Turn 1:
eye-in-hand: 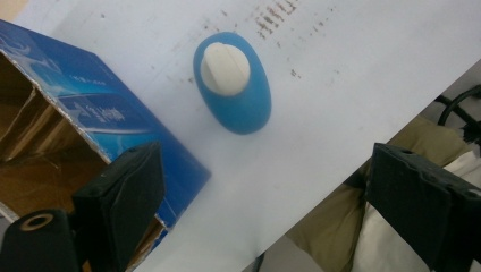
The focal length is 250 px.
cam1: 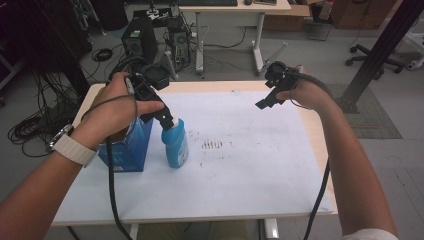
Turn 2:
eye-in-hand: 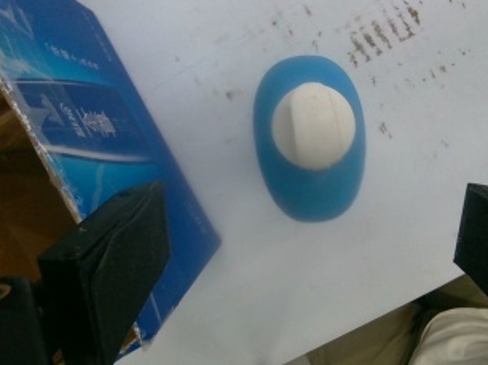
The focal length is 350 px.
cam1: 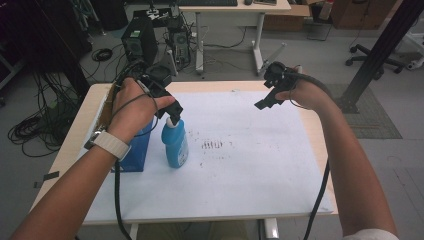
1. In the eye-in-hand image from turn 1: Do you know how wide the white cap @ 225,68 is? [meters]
0.031 m.
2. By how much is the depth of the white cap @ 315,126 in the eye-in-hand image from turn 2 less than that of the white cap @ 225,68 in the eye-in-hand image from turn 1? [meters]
0.028 m.
